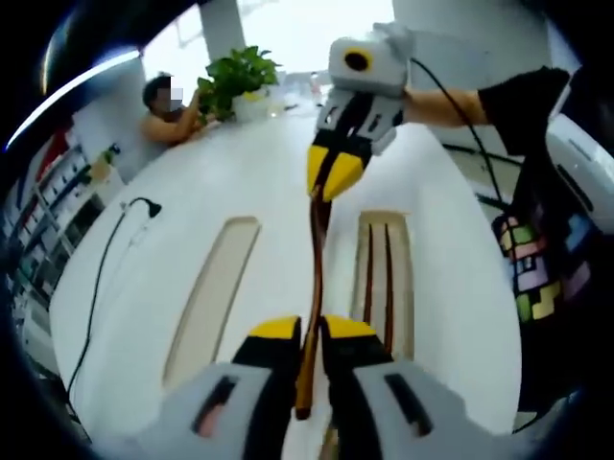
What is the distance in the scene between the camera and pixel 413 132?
41.8 centimetres

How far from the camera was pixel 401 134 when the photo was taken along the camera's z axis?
1.361ft

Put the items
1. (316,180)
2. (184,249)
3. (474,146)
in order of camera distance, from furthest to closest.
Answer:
(474,146) → (184,249) → (316,180)

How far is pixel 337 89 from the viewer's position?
0.601 feet

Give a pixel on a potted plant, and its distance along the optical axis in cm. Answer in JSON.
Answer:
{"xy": [236, 79], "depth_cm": 61.6}

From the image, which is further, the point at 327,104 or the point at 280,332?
the point at 327,104

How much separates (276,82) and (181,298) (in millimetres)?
972

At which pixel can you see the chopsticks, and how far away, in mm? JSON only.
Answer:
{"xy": [389, 278], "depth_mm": 170}

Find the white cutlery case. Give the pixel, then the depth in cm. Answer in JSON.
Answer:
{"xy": [221, 278], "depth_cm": 20.1}

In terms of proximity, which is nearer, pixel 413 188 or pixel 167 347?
pixel 167 347

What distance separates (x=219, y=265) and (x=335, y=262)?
0.134 meters

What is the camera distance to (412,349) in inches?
4.75

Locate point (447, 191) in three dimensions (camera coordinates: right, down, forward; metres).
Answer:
(0.200, -0.054, 0.244)

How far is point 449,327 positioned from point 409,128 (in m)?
0.495

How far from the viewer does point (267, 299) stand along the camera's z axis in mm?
178

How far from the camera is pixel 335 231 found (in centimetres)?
22.5

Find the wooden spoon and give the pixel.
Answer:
[318,273]

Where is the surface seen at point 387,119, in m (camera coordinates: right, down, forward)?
(0.071, -0.103, 0.160)

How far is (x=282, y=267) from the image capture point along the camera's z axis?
0.662 feet

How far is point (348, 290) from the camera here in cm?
17.1

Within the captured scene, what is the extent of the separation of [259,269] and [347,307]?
0.099 metres
